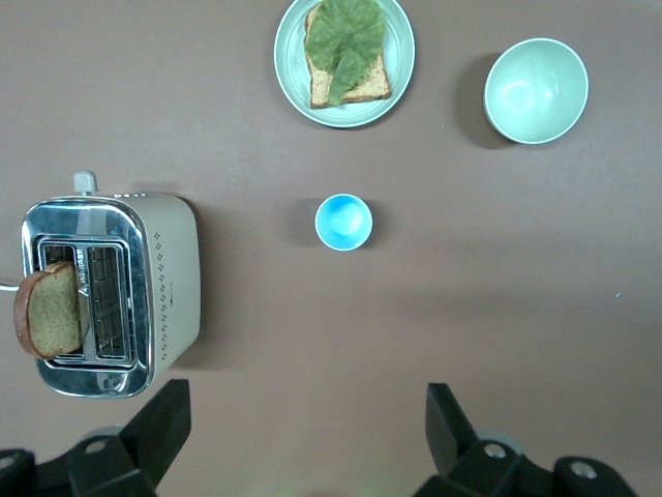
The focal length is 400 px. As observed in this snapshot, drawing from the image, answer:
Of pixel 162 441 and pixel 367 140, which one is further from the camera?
pixel 367 140

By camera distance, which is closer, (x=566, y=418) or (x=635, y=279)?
(x=635, y=279)

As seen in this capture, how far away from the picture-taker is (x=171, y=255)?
526 millimetres

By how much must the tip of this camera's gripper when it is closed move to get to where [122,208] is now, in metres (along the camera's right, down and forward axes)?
(-0.234, -0.113, 0.296)

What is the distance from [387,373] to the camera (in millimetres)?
661

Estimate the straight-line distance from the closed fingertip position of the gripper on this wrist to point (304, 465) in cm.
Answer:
61.8

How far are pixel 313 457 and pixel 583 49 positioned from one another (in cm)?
76.5

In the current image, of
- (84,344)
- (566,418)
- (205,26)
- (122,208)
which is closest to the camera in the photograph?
(122,208)

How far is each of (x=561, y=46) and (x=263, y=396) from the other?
2.238ft

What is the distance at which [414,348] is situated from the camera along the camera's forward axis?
65.2 centimetres

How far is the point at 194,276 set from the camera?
0.61m

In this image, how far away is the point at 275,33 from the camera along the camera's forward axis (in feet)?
1.92

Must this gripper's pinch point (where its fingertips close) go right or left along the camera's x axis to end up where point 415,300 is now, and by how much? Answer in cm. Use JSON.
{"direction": "right", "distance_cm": 13.9}

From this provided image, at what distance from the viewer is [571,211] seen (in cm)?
60.4

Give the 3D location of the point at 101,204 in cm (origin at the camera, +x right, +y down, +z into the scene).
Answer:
(-26.6, -5.5, 45.6)

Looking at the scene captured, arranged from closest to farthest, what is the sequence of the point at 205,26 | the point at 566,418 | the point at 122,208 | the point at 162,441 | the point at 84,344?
1. the point at 162,441
2. the point at 122,208
3. the point at 84,344
4. the point at 205,26
5. the point at 566,418

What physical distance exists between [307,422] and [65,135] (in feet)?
2.00

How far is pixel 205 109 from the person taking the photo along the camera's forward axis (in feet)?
1.99

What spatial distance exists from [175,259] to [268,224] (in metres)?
0.15

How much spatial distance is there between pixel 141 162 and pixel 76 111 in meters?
0.12

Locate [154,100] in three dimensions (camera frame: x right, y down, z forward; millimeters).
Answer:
(-274, -232, 608)

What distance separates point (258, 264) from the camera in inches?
25.32

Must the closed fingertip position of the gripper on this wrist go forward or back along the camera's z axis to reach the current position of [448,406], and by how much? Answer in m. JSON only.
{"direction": "back", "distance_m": 0.035}

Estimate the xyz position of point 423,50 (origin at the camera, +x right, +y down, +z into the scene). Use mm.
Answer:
(129, -294, 578)

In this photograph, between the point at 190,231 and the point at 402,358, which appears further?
the point at 402,358

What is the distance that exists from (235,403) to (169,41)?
23.01 inches

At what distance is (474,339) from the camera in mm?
644
